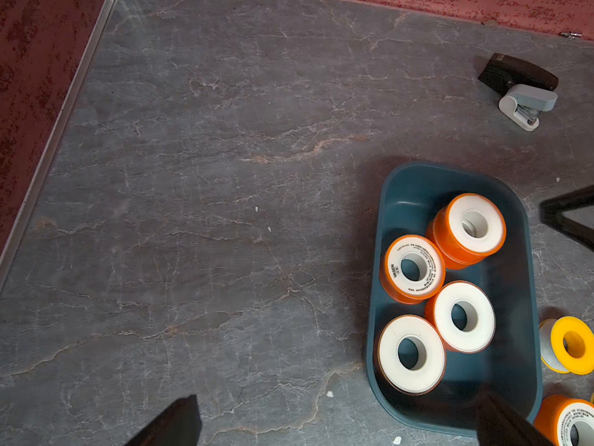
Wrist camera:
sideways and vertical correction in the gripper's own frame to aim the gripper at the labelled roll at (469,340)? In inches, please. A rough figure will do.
Right: 5 inches, then down: 5 inches
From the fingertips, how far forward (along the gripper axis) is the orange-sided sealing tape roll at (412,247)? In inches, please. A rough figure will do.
Approx. 9 inches
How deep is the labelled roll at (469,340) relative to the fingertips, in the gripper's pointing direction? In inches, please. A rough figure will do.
Approx. 7 inches
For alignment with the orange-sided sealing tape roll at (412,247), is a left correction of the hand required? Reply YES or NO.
NO
